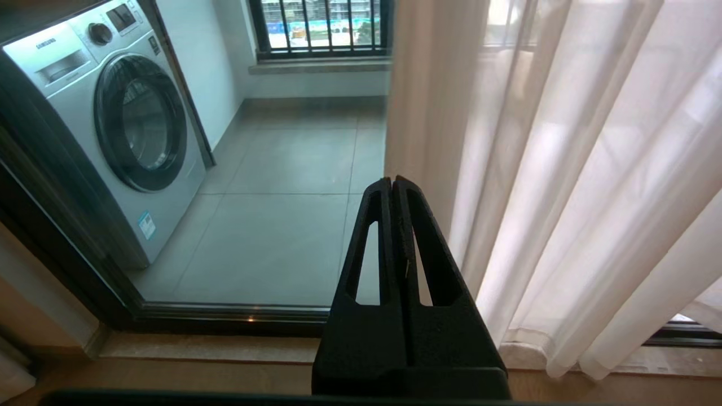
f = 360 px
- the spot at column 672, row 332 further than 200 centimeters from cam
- no
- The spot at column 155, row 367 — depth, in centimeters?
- about 93.7 centimeters
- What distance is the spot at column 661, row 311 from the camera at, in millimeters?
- about 701 millimeters
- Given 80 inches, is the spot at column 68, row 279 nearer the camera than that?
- yes
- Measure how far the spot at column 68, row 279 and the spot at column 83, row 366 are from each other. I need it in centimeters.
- about 26.0 centimeters
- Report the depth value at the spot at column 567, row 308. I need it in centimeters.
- about 81.7 centimeters
